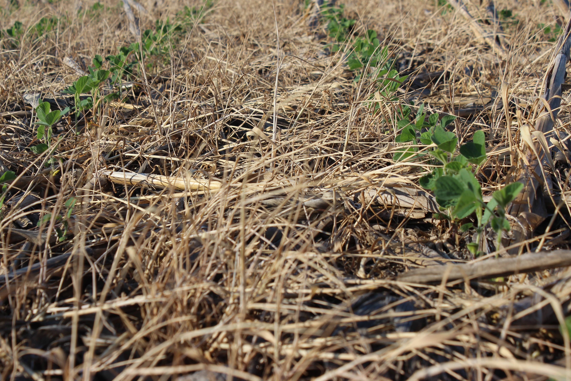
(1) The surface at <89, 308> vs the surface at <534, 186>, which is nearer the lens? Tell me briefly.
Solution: The surface at <89, 308> is nearer the lens.
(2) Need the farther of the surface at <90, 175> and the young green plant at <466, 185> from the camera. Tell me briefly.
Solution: The surface at <90, 175> is the farther one.
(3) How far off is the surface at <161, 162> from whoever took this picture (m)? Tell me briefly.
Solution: 0.787 m.
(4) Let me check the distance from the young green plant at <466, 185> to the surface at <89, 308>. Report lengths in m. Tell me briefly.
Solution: Estimated: 0.401 m.
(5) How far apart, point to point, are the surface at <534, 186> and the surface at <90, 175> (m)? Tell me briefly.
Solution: 0.546 m or so.
